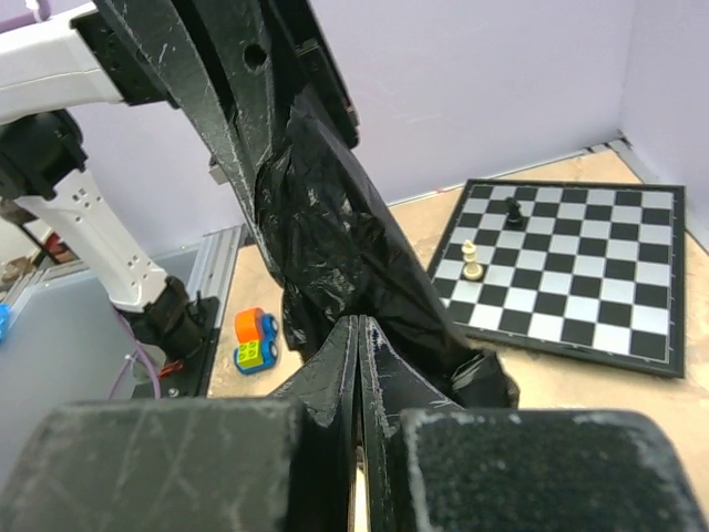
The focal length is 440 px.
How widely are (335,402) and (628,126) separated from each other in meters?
0.861

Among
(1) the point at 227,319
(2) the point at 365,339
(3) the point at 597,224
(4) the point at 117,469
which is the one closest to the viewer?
(4) the point at 117,469

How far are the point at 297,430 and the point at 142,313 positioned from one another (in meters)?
0.615

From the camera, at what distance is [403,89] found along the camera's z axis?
71.6cm

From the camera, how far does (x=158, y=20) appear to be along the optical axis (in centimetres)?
15.0

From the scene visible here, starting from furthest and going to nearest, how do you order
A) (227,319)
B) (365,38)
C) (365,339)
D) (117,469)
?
(227,319), (365,38), (365,339), (117,469)

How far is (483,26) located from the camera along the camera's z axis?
2.147ft

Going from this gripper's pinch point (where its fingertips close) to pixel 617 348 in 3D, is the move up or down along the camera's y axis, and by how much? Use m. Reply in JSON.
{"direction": "down", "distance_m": 0.066}

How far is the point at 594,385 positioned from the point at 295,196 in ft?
1.489

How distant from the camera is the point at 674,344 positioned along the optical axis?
465mm

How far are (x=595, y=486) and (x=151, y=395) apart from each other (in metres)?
0.730

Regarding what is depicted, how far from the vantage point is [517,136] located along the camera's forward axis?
789 mm

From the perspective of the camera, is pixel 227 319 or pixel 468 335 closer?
pixel 468 335

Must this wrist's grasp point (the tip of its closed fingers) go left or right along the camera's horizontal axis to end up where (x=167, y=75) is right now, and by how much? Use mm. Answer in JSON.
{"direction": "left", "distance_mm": 69}

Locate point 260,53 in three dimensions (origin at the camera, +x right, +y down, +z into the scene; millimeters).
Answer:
(-36, -78, 154)

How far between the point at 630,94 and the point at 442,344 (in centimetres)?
75.1

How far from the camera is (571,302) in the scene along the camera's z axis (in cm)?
53.7

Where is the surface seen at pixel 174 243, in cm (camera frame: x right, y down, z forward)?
(-40.4, -6.3, 92.7)

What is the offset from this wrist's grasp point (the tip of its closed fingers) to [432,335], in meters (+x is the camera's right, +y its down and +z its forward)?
(0.029, 0.007, 0.027)

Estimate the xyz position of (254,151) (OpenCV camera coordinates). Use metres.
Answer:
(-0.039, -0.043, 0.155)

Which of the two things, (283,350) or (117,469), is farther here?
(283,350)

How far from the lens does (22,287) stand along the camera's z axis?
38.81 inches

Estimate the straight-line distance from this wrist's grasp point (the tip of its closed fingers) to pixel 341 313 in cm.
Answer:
1.5

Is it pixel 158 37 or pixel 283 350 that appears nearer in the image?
pixel 158 37

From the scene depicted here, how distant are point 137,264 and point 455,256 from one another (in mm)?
438

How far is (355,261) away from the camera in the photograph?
165 mm

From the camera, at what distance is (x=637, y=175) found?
26.97 inches
